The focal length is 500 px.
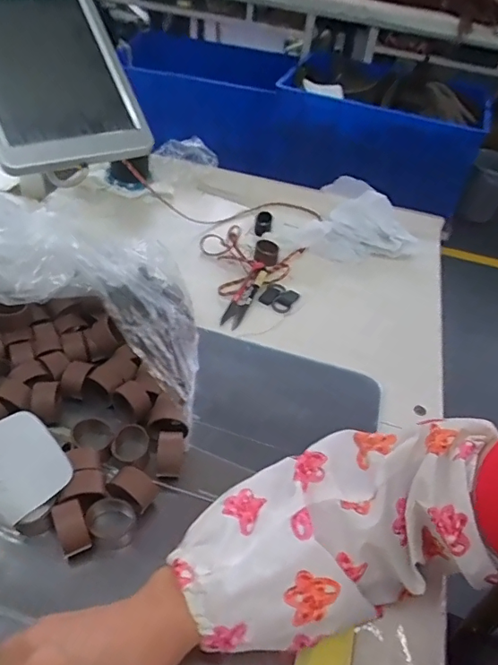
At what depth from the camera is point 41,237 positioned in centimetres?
41.3

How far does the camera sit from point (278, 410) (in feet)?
1.497

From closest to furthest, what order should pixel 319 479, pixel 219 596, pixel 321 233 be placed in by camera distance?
1. pixel 219 596
2. pixel 319 479
3. pixel 321 233

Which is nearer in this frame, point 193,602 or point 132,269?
point 193,602

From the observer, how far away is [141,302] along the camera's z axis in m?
0.444

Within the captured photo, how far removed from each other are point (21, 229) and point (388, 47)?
8.704 feet

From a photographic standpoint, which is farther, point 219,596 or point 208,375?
point 208,375

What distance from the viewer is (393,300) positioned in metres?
0.659

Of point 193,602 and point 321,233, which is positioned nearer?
point 193,602

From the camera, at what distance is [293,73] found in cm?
208.0

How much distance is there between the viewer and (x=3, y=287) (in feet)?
1.363

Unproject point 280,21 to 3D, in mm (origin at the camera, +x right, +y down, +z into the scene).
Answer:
(146, -1429, 2287)

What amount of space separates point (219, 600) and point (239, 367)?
0.811 feet

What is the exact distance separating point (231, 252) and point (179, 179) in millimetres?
200

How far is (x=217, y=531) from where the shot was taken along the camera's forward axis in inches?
11.80

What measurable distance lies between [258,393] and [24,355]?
211 mm

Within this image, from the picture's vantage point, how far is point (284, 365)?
1.636 feet

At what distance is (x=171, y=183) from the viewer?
742 millimetres

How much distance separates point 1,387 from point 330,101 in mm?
2045

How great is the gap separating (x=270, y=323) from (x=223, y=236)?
15.0 cm

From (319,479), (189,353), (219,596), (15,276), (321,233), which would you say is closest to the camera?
(219,596)

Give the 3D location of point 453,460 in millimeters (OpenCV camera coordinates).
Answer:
(126, 78, 306)

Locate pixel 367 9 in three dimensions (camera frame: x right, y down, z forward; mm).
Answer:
(554, -1508, 2325)
